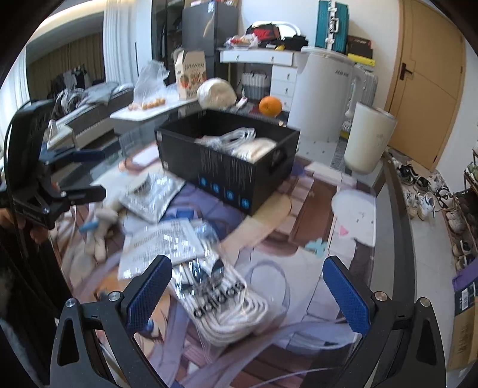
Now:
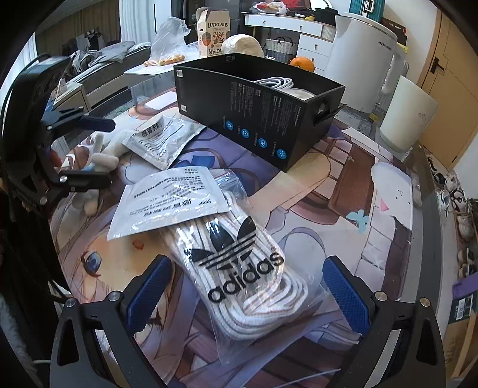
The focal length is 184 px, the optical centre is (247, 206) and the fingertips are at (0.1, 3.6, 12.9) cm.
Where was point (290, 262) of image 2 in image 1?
[256, 288]
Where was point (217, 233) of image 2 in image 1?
[197, 271]
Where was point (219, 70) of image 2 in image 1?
[191, 134]
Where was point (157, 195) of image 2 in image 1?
[151, 244]
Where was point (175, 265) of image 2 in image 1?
[170, 295]
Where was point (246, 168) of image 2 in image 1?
[219, 217]
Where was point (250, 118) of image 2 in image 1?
[218, 177]
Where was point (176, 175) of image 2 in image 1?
[164, 227]
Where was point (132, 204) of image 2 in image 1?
[133, 251]
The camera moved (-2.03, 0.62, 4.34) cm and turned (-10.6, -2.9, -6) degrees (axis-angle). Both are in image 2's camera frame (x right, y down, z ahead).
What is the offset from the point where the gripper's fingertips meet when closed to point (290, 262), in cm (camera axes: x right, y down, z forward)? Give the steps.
Match in image 1: (256, 288)
Lens distortion: small
Corrected for the turn = (256, 288) rotated by (10.6, 2.9, 6) degrees = (258, 251)
Parallax in x = 258 - 290 = -32 px
Pixels from centre = 258 - 247 = 11 px
Depth = (focal length × move right - pixels from centre × move ahead) / parallax = (184 × (-2.03) - 11 × 4.34) / (-32) = (-373.52 - 47.74) / (-32) = -421.26 / (-32) = 13.2 cm
Right of the camera ≈ 3.2 cm
Down from the camera ≈ 4.2 cm
From the fingertips = (right, down, depth) - fingertips = (3.2, 4.2, 13.2) - (0.1, 3.6, 12.9) = (3.1, 0.6, 0.3) cm
If I closed now, would that point be between the fingertips? maybe
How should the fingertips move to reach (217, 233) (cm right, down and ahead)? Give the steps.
Match in image 1: (197, 271)
Lens distortion: too large to triangulate
Depth ≈ 10.6 cm
Right of the camera = (x - centre x) × depth / focal length = (217 - 247) × 10.6 / 184 = -1.7 cm
Down from the camera = (y - centre y) × depth / focal length = (233 - 206) × 10.6 / 184 = 1.6 cm
From the fingertips = (right, down, depth) - fingertips = (-1.7, 1.6, 10.6) - (0.1, 3.6, 12.9) = (-1.8, -2.0, -2.3) cm
If I closed now, would that point be between the fingertips? no
